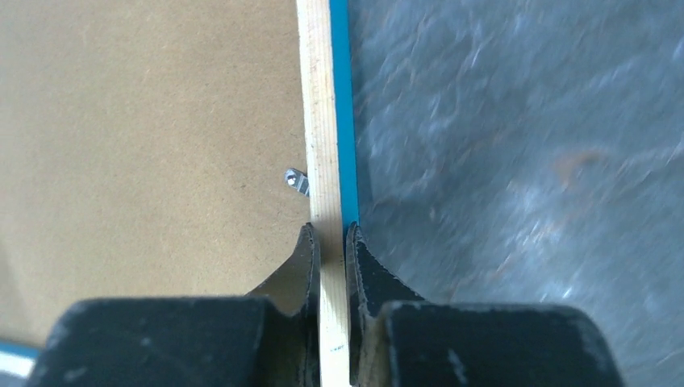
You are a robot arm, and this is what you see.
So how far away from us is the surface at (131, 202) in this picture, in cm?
20.3 centimetres.

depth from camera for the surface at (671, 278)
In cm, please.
12.0 centimetres.

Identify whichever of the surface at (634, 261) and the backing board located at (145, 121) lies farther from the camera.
The backing board located at (145, 121).

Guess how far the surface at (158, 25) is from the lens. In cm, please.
18.4 centimetres.

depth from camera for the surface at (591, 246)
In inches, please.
5.0 inches.

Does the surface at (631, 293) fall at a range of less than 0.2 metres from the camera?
Yep.

